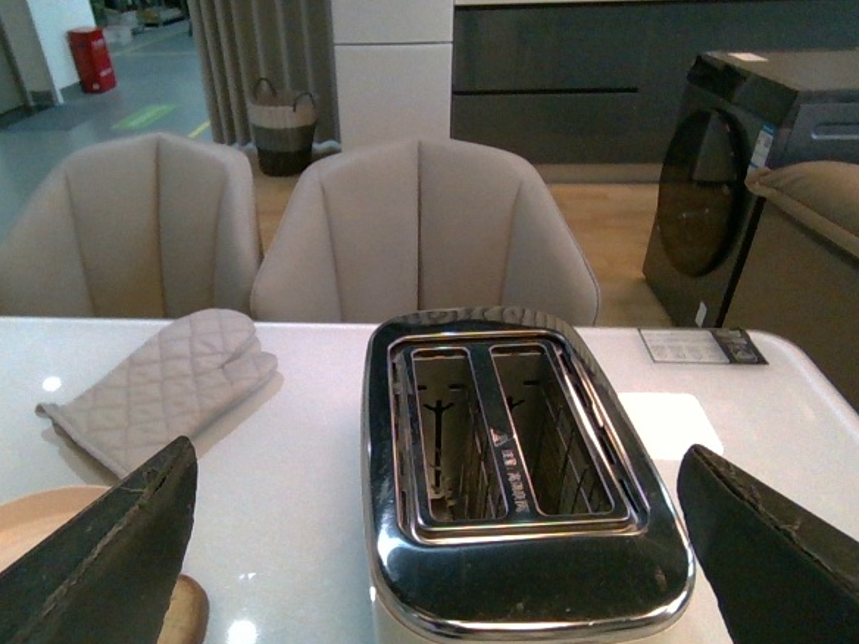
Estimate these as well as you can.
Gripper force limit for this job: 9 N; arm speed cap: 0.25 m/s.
Test item: indicate whether the toaster located at (521, 560) is located left or right of the gripper. Answer: Right.
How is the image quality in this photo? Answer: The image is a little soft and grainy, with bright light reflections on the table.
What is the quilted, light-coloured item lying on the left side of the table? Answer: An oven mitt
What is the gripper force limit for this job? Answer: 9 N
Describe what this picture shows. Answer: A shiny two-slot toaster stands on a white table with an oven mitt beside it, with padded chairs and a dark front-loading washing machine behind, and two dark gripper fingers at the edges.
